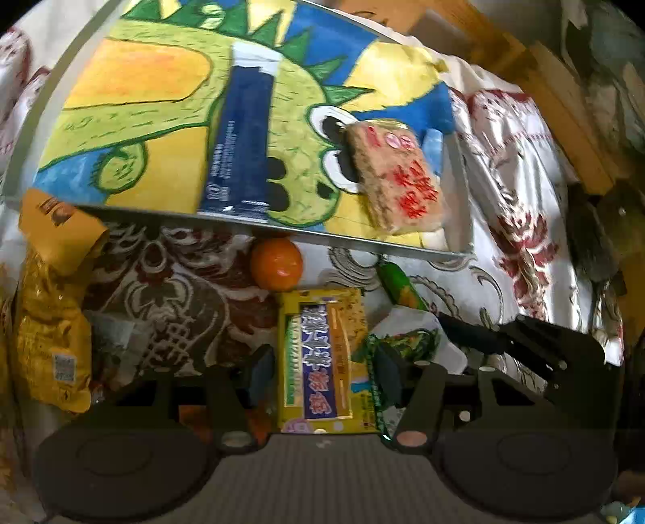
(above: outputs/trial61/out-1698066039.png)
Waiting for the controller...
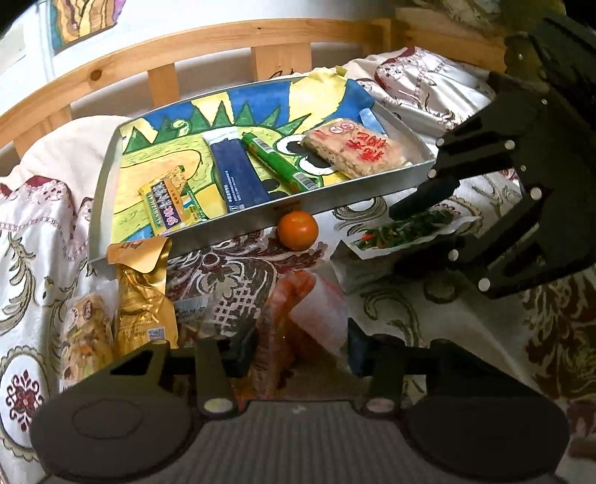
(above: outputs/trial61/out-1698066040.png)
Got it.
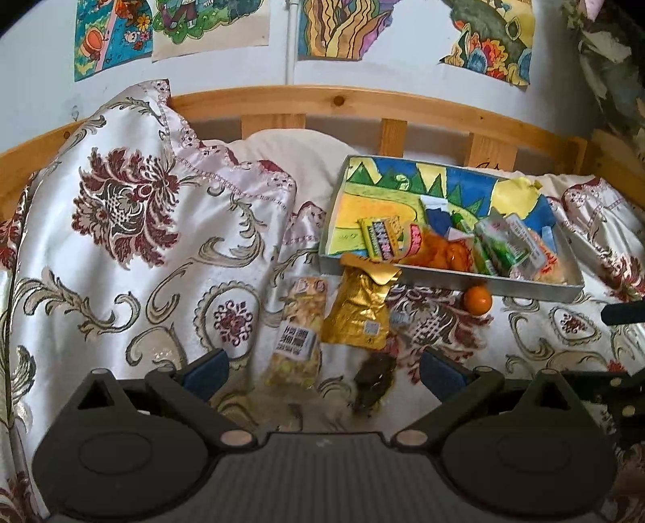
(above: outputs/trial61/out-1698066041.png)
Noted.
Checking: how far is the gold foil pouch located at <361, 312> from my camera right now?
10.9 in
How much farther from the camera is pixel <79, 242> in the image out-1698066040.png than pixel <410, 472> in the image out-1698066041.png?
7.3 in
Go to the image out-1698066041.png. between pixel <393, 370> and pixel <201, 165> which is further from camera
Pixel <201, 165>
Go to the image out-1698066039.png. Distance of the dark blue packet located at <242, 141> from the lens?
7.3 in
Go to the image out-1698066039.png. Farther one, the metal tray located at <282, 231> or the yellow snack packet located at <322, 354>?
The metal tray
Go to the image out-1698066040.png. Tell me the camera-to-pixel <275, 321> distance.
4.9 in
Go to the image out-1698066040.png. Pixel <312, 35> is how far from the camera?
16.0 in
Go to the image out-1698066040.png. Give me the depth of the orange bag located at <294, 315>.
4.8 in
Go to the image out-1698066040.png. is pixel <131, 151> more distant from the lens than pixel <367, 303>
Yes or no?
Yes
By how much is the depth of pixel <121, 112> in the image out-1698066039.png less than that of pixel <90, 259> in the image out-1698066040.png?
1.6 in
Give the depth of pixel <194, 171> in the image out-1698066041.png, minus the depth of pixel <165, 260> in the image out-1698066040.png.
7.8 in
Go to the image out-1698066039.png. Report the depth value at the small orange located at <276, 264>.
6.9 in
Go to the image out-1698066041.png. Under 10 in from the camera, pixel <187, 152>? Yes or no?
No
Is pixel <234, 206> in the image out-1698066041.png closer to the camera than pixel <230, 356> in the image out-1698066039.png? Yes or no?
No
